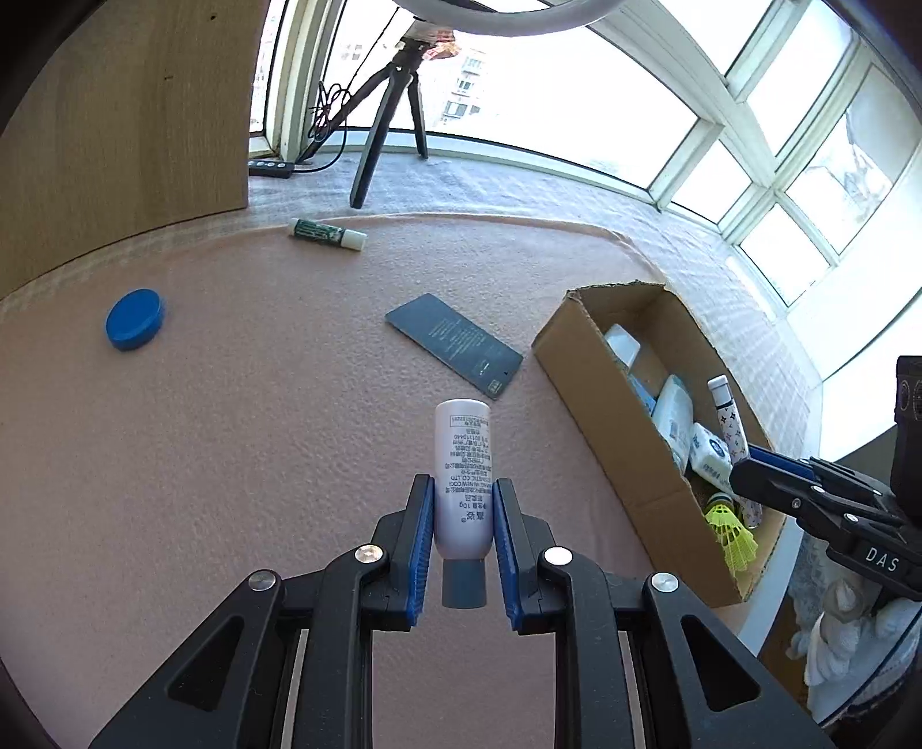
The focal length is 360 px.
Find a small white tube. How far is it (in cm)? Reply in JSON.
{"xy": [462, 461], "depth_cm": 11.4}
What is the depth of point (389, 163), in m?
0.392
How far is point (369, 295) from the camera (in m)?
0.255
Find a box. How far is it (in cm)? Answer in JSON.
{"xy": [605, 397], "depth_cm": 22.3}
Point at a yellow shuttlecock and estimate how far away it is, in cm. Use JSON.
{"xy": [732, 528], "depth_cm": 18.4}
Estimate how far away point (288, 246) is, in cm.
25.5
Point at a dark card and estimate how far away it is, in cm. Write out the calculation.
Location: (454, 344)
Opposite edges: (404, 304), (511, 380)
Apparent span = √((511 − 404)² + (380 − 304)²) = 131 px
Physical span ≈ 9.9 cm
Depth = focal length × physical span / apparent span = 360 × 9.9 / 131 = 27.2 cm
